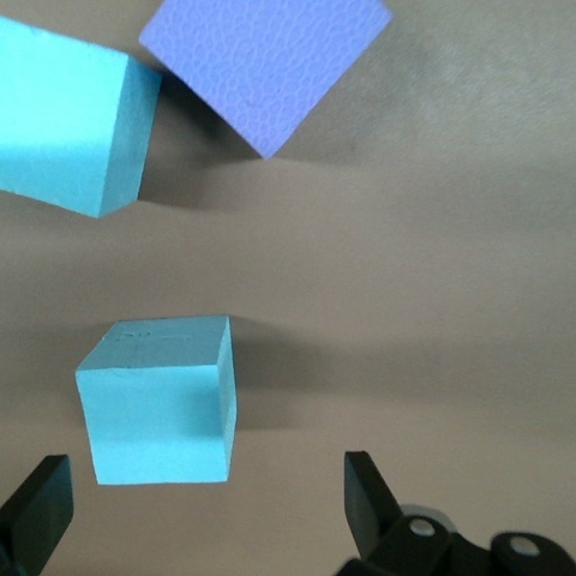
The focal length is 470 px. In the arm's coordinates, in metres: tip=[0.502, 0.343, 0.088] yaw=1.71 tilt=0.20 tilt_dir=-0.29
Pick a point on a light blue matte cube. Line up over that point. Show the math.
Light blue matte cube: at (157, 389)
Going straight down, the gripper lands at: (219, 410)
Gap right in the picture ≈ -0.025 m
Gap up in the picture ≈ 0.009 m
Picture right, in the arm's axes = (cos(yaw), sin(yaw)) = (cos(1.71), sin(1.71)) = (-0.139, 0.990)
Picture up, in the arm's axes = (-sin(yaw), cos(yaw)) = (-0.990, -0.139)
Move = gap right · picture right + gap up · picture up = -0.025 · (-0.139, 0.990) + 0.009 · (-0.990, -0.139) = (-0.005, -0.026) m
New position = tip + move = (0.502, 0.343) + (-0.005, -0.026) = (0.497, 0.317) m
Length of the move = √((-0.005)² + (-0.026)²) = 0.026 m
Lined up to begin with (within 0.02 m)? 0.026 ≥ 0.02, so no
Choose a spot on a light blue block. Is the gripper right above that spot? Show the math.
Light blue block: at (51, 113)
Going straight down, the gripper lands at: (219, 410)
Gap right in the picture ≈ -0.058 m
Gap up in the picture ≈ 0.117 m
Picture right, in the arm's axes = (cos(yaw), sin(yaw)) = (cos(1.71), sin(1.71)) = (-0.139, 0.990)
Picture up, in the arm's axes = (-sin(yaw), cos(yaw)) = (-0.990, -0.139)
Move = gap right · picture right + gap up · picture up = -0.058 · (-0.139, 0.990) + 0.117 · (-0.990, -0.139) = (-0.108, -0.074) m
New position = tip + move = (0.502, 0.343) + (-0.108, -0.074) = (0.394, 0.269) m
Length of the move = √((-0.108)² + (-0.074)²) = 0.131 m
Lined up (within 0.02 m)? 0.131 ≥ 0.02, so no
